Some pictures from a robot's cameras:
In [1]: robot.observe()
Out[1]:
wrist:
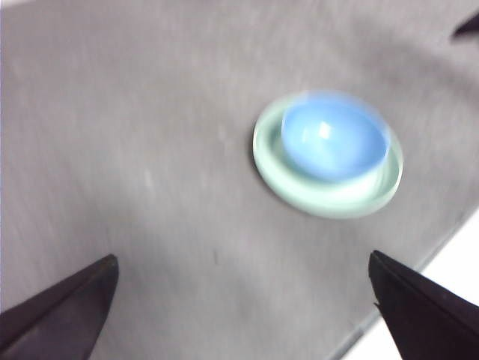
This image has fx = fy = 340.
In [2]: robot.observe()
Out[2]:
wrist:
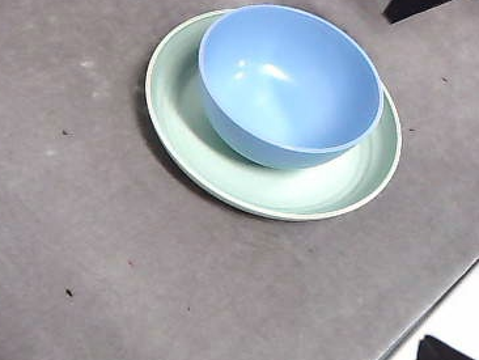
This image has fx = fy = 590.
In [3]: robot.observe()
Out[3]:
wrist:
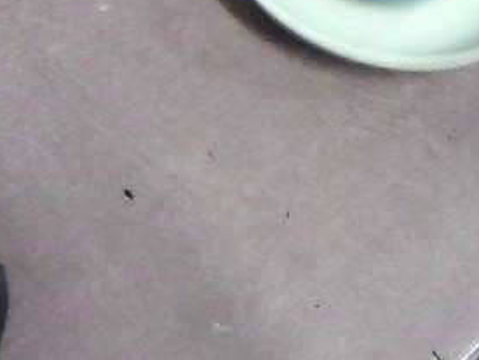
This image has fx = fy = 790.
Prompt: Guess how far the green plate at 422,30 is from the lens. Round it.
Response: 0.43 metres

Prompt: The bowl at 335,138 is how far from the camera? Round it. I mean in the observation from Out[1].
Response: 0.48 metres

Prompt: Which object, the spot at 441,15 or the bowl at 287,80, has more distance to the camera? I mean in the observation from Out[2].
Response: The spot at 441,15

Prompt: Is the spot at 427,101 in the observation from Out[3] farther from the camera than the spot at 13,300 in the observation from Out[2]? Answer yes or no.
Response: Yes

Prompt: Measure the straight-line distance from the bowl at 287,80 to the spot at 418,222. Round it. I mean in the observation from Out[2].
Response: 0.15 metres

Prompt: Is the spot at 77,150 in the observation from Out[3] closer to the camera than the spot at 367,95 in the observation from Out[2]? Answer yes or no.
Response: Yes

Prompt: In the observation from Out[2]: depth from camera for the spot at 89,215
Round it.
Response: 0.38 metres

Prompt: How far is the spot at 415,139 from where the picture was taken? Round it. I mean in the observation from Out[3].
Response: 0.40 metres

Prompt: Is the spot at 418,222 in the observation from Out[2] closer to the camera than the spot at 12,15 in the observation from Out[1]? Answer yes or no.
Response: Yes

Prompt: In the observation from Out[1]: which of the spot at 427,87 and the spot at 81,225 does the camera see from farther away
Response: The spot at 427,87

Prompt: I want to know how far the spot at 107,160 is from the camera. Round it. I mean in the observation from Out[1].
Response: 0.44 metres

